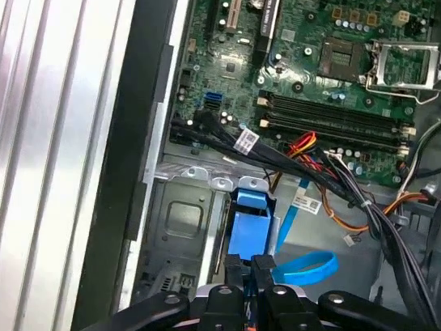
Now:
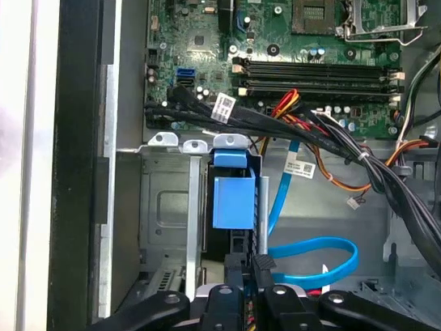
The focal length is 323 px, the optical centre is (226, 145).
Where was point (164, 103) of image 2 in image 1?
[190, 122]
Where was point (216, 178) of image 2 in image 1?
[237, 213]
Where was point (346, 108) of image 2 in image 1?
[357, 153]
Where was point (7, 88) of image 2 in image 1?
[45, 83]
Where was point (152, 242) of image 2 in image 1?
[157, 246]
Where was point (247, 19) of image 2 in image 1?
[278, 56]
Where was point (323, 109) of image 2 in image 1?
[335, 151]
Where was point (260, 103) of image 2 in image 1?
[278, 136]
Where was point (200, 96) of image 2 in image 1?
[223, 121]
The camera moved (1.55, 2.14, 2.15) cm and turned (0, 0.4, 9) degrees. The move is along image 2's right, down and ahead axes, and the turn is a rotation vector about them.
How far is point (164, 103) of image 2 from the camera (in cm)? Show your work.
Same point in image 1: (190, 122)
Lens distortion: small
Corrected for the turn = (190, 122) rotated by (0, -0.4, -9) degrees = (185, 128)
Parallax in y = 128 - 103 = 25 px
Pixels from centre = 128 - 145 = -17 px
Depth = (focal length * move down - pixels from centre * move ahead) / parallax = (323 * 2.14 - (-17) * 2.15) / 25 = (691.22 - (-36.55)) / 25 = 727.77 / 25 = 29.1 cm
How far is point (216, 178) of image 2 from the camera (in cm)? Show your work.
Same point in image 1: (237, 213)
Lens distortion: small
Corrected for the turn = (237, 213) rotated by (0, -0.4, -9) degrees = (245, 211)
Parallax in y = 211 - 178 = 33 px
Pixels from centre = 211 - 145 = 66 px
Depth = (focal length * move down - pixels from centre * move ahead) / parallax = (323 * 2.14 - 66 * 2.15) / 33 = (691.22 - 141.9) / 33 = 549.32 / 33 = 16.6 cm
